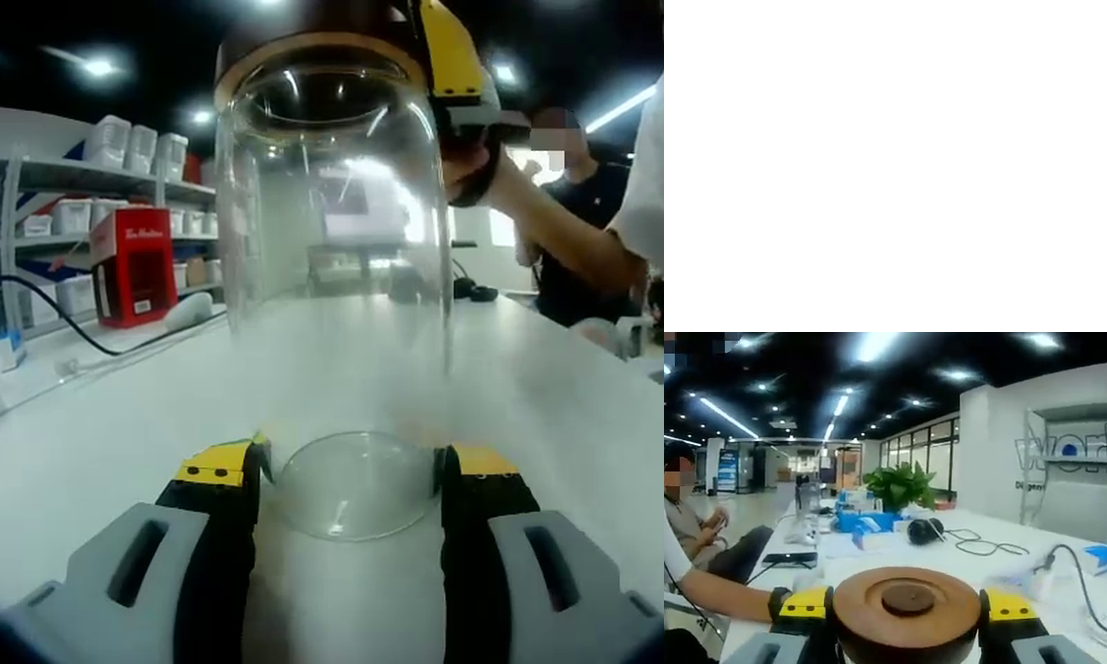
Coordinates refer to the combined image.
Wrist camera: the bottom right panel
Prompt: Nearer to camera: the point at 807,608, or the potted plant at 901,485?
Response: It's the point at 807,608.

Prompt: Let me check the distance from the point at 891,452 to the brown lid at 906,615.
Response: I'd say 6.175 meters.

Prompt: How far does the brown lid at 906,615 lie from the point of view of this shot?
Response: 0.084 meters.

Prompt: Okay, how far behind the point at 808,534 does the point at 891,452 sit?
Response: It's 5.419 meters farther away.

Prompt: From this vantage point, how far off is the point at 1047,575?
Response: Estimated at 0.299 meters.

Prompt: What depth would a depth sensor at the camera report for the point at 744,414?
Response: 4.260 meters or so.

Prompt: Depth-wise, which is further back, the point at 772,388 or the point at 1084,415?
Response: The point at 772,388 lies farther out.

